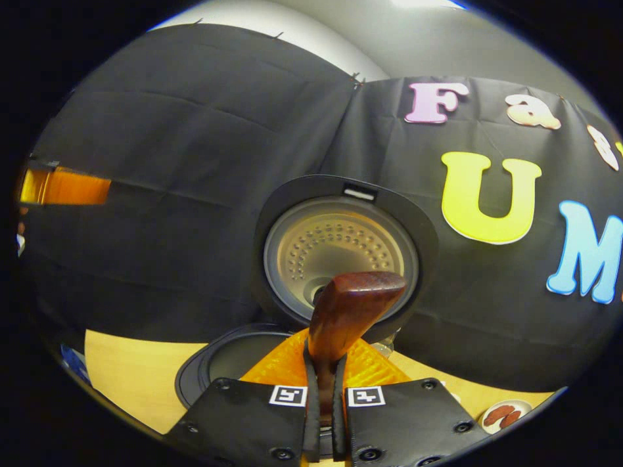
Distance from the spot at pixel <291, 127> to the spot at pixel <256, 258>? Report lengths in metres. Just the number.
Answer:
0.909
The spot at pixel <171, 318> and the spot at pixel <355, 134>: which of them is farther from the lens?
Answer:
spot at pixel <355, 134>
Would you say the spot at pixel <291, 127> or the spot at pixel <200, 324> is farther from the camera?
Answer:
spot at pixel <291, 127>
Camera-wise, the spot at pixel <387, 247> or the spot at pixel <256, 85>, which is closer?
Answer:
spot at pixel <387, 247>
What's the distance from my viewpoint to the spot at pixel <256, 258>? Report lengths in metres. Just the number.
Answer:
0.243
